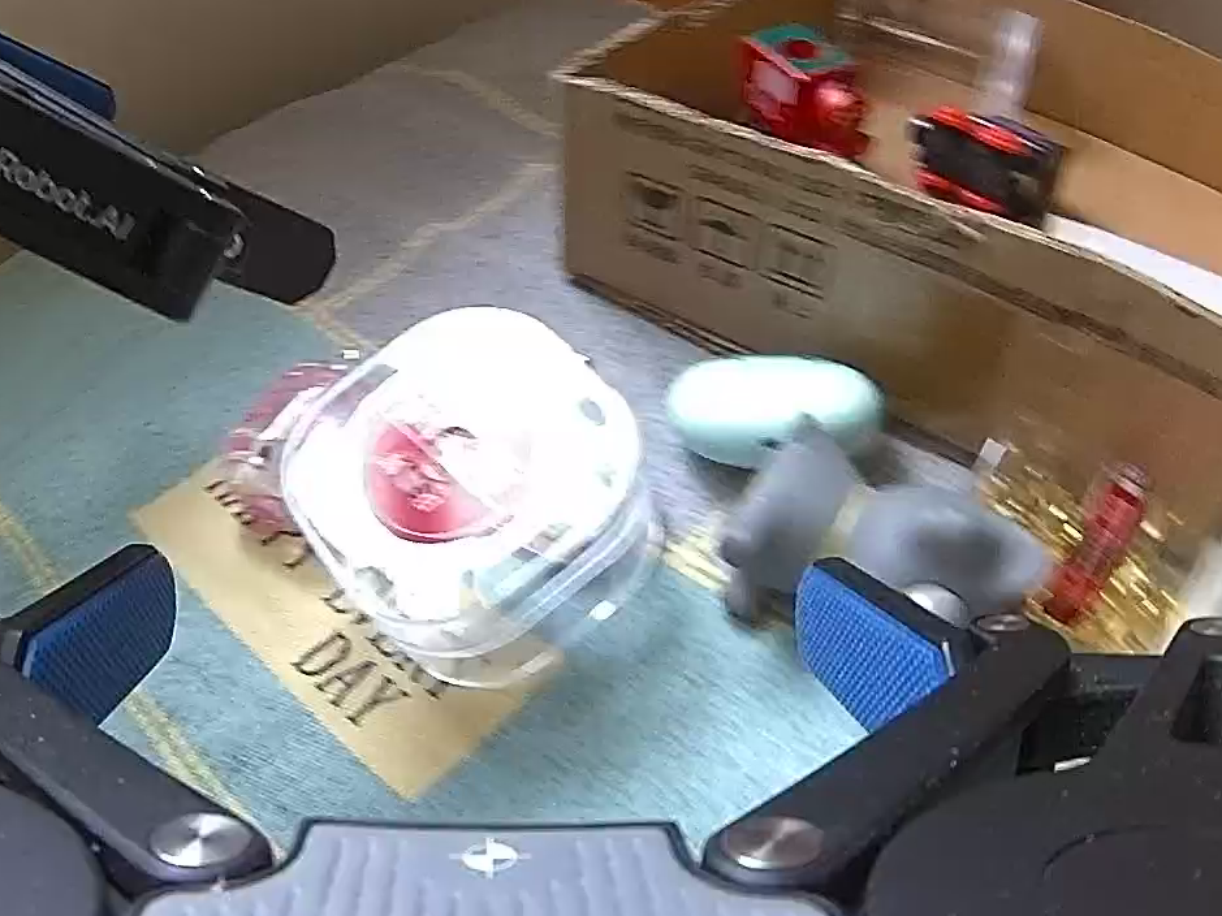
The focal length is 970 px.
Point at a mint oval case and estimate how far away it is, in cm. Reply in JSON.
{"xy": [774, 406], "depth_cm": 24.8}
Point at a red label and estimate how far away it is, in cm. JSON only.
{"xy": [469, 484], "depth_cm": 20.9}
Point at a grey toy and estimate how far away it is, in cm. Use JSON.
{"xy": [859, 523], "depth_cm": 20.4}
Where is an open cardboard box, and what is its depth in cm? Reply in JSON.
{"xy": [912, 276], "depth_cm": 24.5}
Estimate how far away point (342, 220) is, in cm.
37.3
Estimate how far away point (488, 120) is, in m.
0.428
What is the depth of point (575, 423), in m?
0.212
